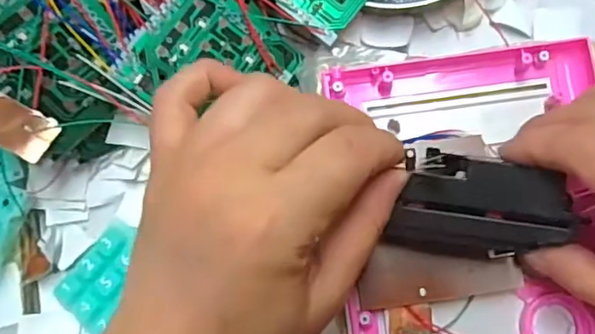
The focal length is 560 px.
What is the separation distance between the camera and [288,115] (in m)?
0.198

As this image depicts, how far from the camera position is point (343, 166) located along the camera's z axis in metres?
0.185

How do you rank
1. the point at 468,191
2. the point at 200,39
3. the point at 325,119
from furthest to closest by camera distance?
the point at 200,39
the point at 468,191
the point at 325,119

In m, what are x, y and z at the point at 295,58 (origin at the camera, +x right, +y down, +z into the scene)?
(0.000, -0.059, 0.301)

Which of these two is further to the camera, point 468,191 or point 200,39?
point 200,39

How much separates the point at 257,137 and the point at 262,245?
3.9 cm

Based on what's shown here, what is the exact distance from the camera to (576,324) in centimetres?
25.1

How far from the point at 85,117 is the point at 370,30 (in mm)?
153

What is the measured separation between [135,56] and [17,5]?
0.055 meters

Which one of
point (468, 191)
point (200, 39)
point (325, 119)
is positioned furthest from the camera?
point (200, 39)

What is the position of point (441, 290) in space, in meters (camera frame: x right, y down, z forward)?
(0.067, 0.057, 0.256)

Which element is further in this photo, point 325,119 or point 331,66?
point 331,66

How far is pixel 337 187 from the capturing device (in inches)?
7.17

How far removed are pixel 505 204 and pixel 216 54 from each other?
0.160 m

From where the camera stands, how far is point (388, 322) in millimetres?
261

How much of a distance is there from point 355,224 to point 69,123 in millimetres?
157

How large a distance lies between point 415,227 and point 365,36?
0.396ft

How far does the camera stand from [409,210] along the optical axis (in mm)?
237

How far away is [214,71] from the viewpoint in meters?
0.225

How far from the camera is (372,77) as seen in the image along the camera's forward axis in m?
0.279

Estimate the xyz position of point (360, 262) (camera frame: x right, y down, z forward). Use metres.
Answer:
(0.024, 0.035, 0.208)

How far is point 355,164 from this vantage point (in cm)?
18.7
